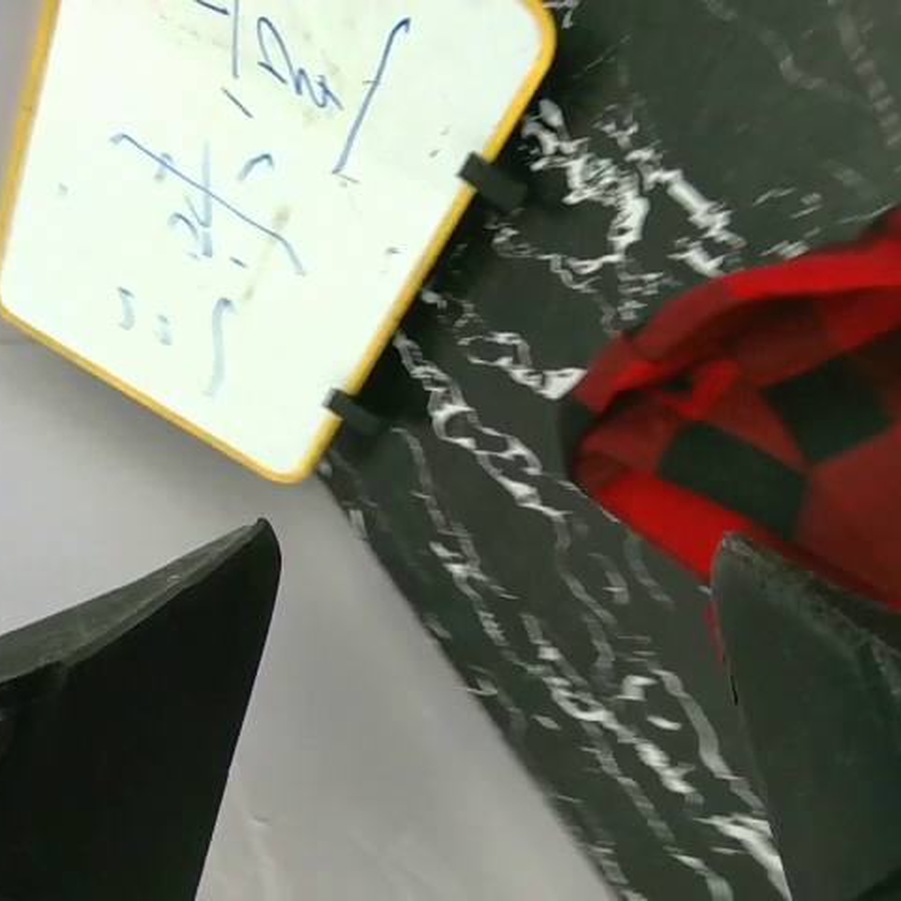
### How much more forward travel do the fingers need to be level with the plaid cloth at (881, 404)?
Looks like 0.028 m.

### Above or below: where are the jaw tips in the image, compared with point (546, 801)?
The jaw tips appear above point (546, 801) in the image.

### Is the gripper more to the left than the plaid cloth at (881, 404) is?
yep

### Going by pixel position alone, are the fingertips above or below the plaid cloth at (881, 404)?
The fingertips appear below the plaid cloth at (881, 404) in the photo.

